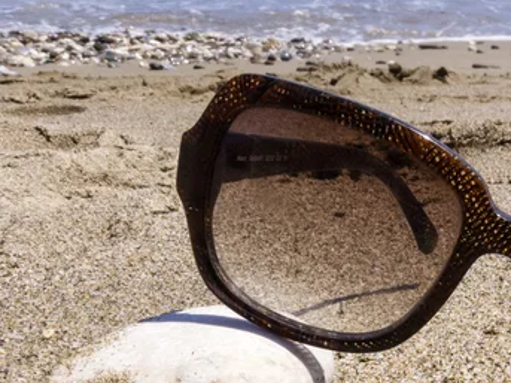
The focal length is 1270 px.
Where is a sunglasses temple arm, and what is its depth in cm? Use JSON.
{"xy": [327, 163], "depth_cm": 29.6}
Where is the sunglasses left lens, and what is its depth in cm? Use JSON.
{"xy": [328, 221], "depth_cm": 30.5}
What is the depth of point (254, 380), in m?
0.283
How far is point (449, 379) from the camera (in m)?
0.325
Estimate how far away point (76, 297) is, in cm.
36.8
